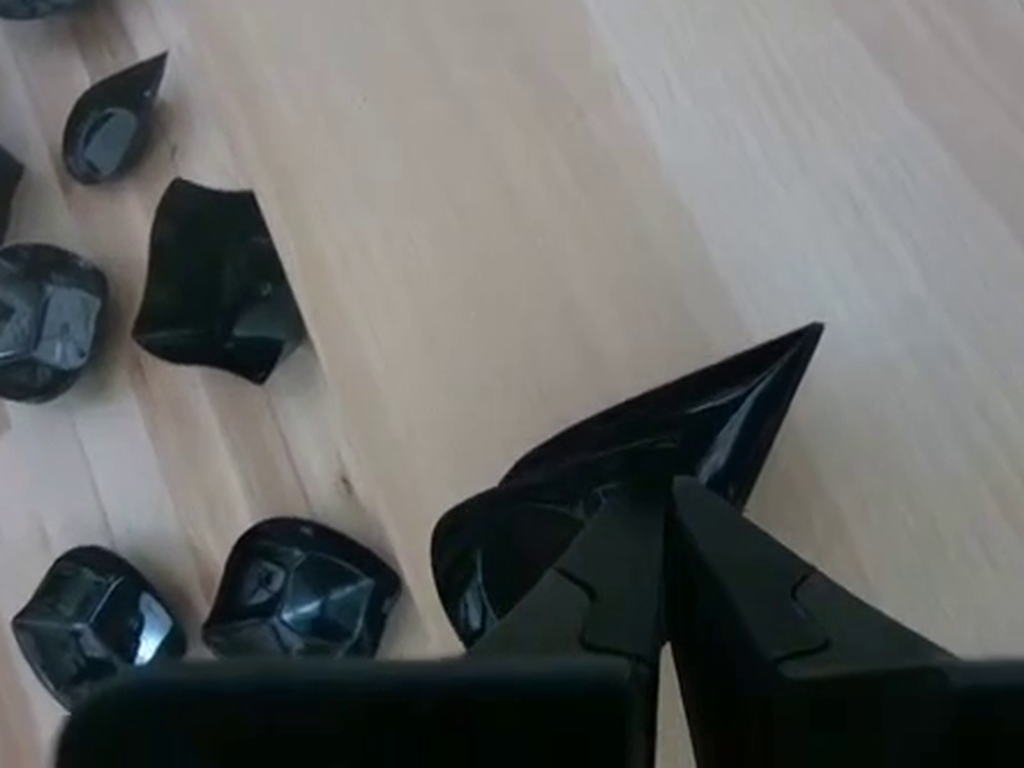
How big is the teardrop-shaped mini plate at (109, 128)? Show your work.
True size ~ 6.2 cm
Edge pixels: (97, 184), (121, 71)
Apparent size = sqrt((121 - 97)**2 + (184 - 71)**2) = 116 px
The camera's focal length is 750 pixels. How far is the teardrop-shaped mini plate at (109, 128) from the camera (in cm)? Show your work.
Distance from the camera = focal length * true size / apparent size = 750 * 6.2 / 116 = 40.1 cm
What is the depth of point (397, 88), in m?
0.202
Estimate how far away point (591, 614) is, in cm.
6.5
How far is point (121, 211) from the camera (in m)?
0.414
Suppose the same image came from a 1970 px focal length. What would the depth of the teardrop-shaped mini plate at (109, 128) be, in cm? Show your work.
Distance from the camera = focal length * true size / apparent size = 1970 * 6.2 / 116 = 105.3 cm
